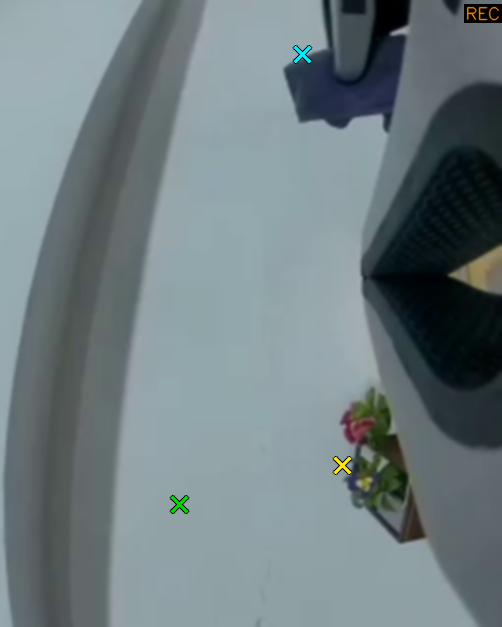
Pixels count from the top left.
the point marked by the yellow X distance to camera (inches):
24.0
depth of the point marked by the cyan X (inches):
31.2
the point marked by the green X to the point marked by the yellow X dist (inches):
13.7
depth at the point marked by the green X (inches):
22.0
